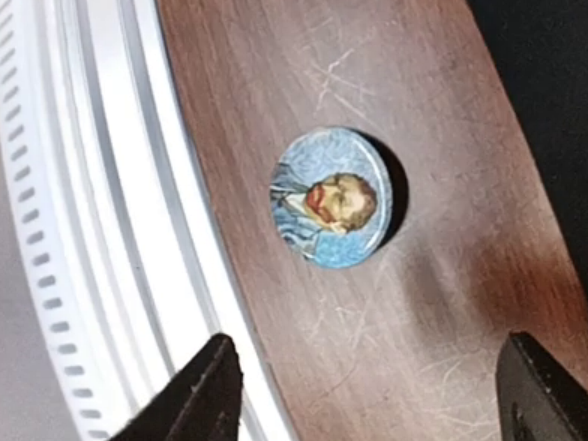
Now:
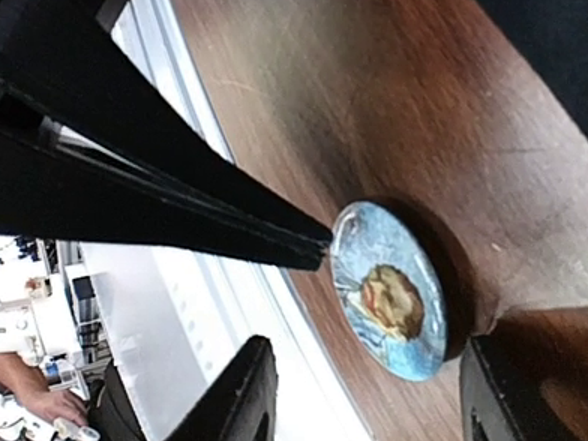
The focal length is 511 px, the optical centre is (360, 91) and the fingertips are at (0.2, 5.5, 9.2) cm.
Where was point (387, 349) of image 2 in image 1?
[318, 241]
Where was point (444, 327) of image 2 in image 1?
[388, 221]
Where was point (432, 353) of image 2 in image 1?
[370, 242]
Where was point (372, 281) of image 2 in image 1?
[326, 185]
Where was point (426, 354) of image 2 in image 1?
[363, 243]
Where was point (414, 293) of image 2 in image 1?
[371, 195]
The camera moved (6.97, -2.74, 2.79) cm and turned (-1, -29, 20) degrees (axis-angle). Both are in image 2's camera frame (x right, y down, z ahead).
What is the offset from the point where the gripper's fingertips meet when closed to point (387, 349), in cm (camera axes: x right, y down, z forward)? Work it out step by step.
In image 1: (318, 241)
Lens distortion: large, but it has little effect on this depth
Corrected for the turn = (318, 241) rotated by (1, 29, -20) degrees = (647, 206)
Shift in x = 647 - 387 = 260 px
Pixels from centre = 647 - 360 = 287 px
Depth = (focal length * move right - pixels from centre * move ahead) / shift = (511 * 6.97 - 287 * 2.79) / 260 = (3561.67 - 800.73) / 260 = 2760.94 / 260 = 10.6 cm
Right of the camera: about 0.6 cm
Down from the camera: about 5.9 cm
Offset = (right, down, depth) - fingertips = (0.6, 5.9, 10.6) - (0.2, 5.5, 9.2) = (0.4, 0.4, 1.4) cm
Between the fingers? maybe
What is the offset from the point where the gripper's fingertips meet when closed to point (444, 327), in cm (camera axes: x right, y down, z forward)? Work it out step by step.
In image 1: (388, 221)
Lens distortion: large, but it has little effect on this depth
Corrected for the turn = (388, 221) rotated by (1, 29, -20) degrees = (729, 165)
Shift in x = 729 - 444 = 285 px
Pixels from centre = 729 - 360 = 369 px
Depth = (focal length * move right - pixels from centre * move ahead) / shift = (511 * 6.97 - 369 * 2.79) / 285 = (3561.67 - 1029.51) / 285 = 2532.16 / 285 = 8.9 cm
Right of the camera: about 1.6 cm
Down from the camera: about 4.5 cm
Offset = (right, down, depth) - fingertips = (1.6, 4.5, 8.9) - (0.2, 5.5, 9.2) = (1.4, -1.0, -0.3) cm
Between the fingers? yes
